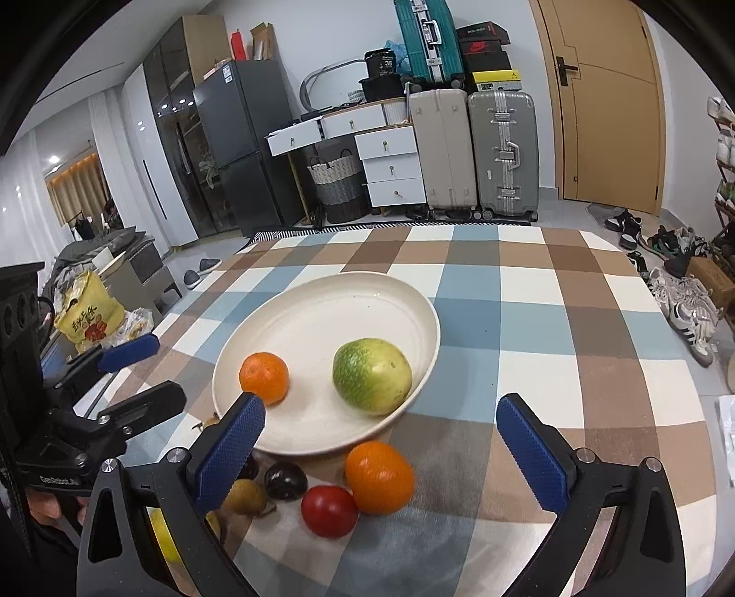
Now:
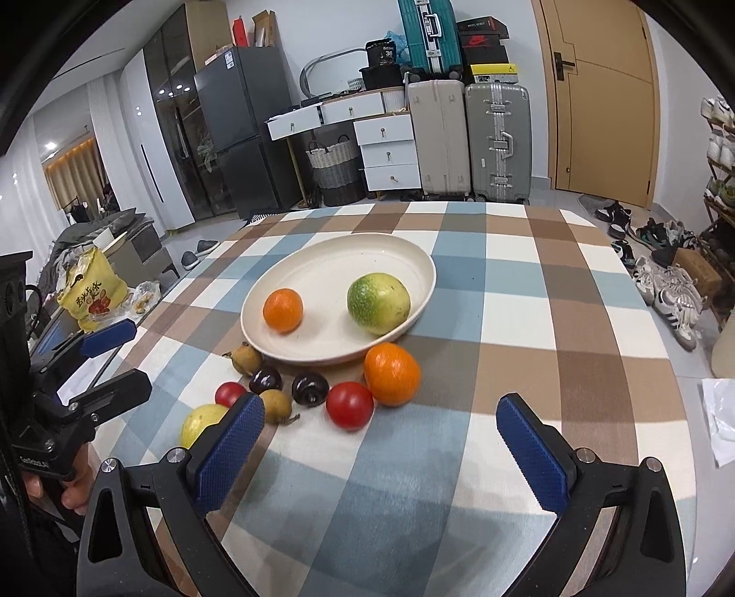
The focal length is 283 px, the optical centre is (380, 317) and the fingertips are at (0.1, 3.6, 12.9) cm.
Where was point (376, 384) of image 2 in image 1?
[359, 495]
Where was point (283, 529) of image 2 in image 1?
out of view
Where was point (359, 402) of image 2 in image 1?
[339, 510]
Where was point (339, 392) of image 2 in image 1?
[316, 497]
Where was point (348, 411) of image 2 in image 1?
[327, 518]
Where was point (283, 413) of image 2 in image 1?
[256, 507]
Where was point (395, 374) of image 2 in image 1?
[382, 486]
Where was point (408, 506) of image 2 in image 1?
out of view
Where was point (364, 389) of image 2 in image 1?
[346, 494]
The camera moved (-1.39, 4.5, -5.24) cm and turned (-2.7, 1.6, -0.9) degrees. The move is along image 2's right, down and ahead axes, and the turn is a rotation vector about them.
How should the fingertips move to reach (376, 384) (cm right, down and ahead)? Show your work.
Match in image 1: (359, 495)
Lens distortion: too large to triangulate
Depth by eye ≈ 18.8 cm
Right of the camera ≈ -0.3 cm
Down from the camera ≈ 4.6 cm
Offset = (right, down, depth) - fingertips = (-0.3, 4.6, 18.8) - (0.1, 3.6, 12.9) = (-0.4, 1.0, 5.9) cm
Would closing now pinch that exact spot? no
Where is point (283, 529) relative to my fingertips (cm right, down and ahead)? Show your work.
Match in image 1: out of view, so can't triangulate
Depth by eye ≈ 14.1 cm
Right of the camera ≈ -6.5 cm
Down from the camera ≈ 14.2 cm
Offset = (right, down, depth) - fingertips = (-6.5, 14.2, 14.1) - (0.1, 3.6, 12.9) = (-6.6, 10.6, 1.2) cm
Would closing now pinch that exact spot? no
